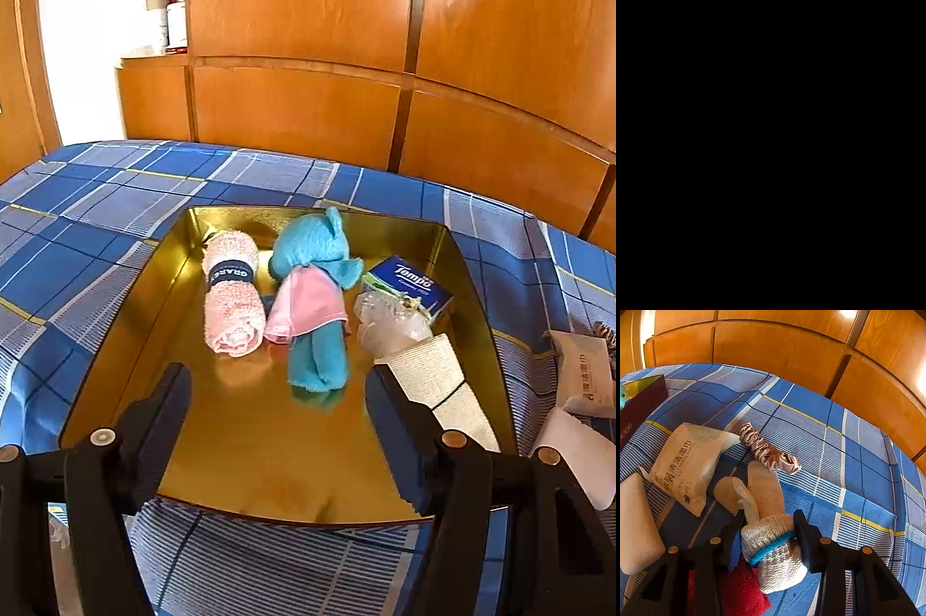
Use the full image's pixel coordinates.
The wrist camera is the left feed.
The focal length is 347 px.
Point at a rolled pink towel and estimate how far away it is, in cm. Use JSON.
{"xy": [232, 296], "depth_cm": 25.8}
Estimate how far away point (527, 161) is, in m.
0.415
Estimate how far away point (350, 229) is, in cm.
34.4
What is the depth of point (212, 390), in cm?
24.6
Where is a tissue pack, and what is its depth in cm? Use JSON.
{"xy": [410, 284], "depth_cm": 28.5}
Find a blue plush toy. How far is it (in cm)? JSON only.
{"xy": [314, 296], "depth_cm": 25.4}
